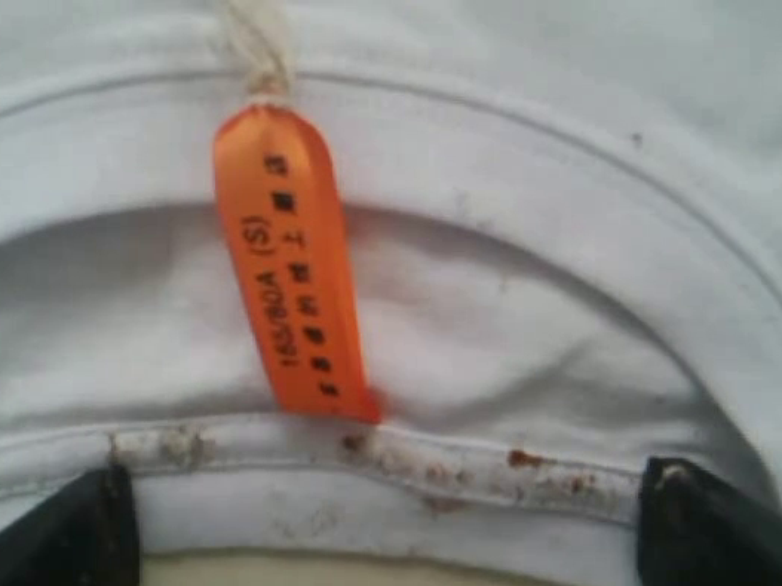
(1) Quick check: width of the orange tag?
Solution: About 0.015 m.
(2) What's your best estimate of how long the orange tag is?
Solution: About 0.045 m.
(3) Guess how far the white T-shirt is from the lens.
Solution: About 0.108 m.
